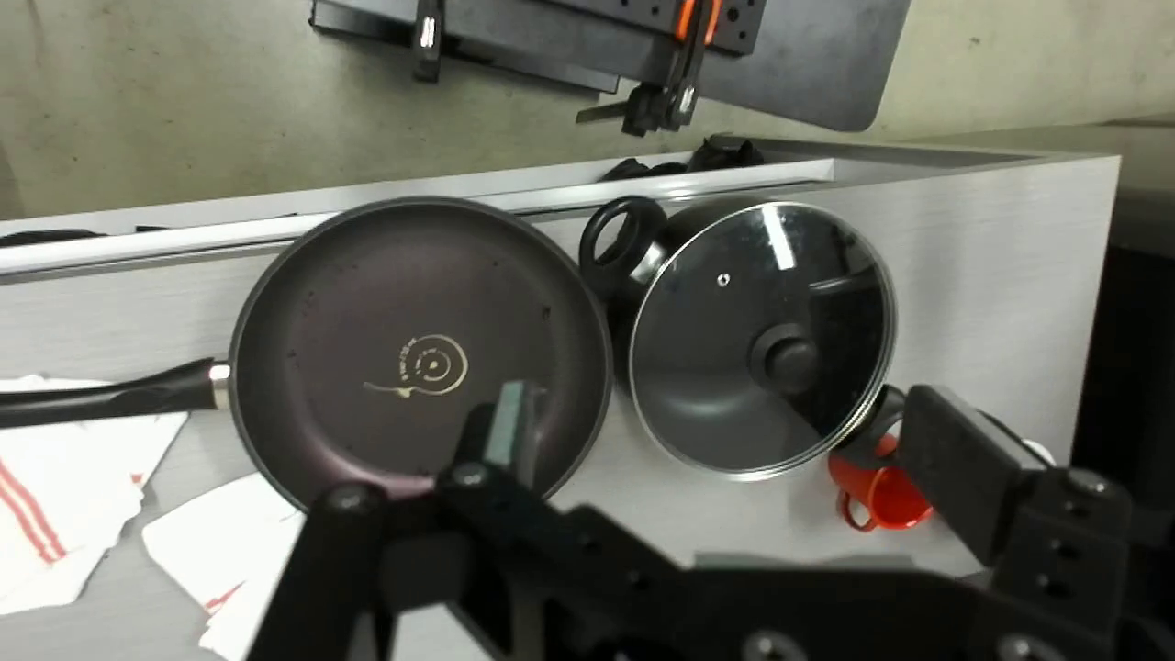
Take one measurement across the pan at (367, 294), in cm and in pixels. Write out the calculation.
Physical size ≈ 22.1 cm
Edge pixels: (297, 242), (311, 502)
Size in pixels = √((311 − 297)² + (502 − 242)²) = 260 px
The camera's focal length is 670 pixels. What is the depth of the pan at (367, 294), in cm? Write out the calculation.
Distance from the camera = focal length × physical size ÷ size in pixels = 670 × 22.1 ÷ 260 = 57.0 cm
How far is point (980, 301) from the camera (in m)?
0.73
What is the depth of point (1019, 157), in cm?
74.6
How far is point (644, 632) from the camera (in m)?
0.08
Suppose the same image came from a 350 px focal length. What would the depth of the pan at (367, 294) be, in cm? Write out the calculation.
Distance from the camera = focal length × physical size ÷ size in pixels = 350 × 22.1 ÷ 260 = 29.8 cm
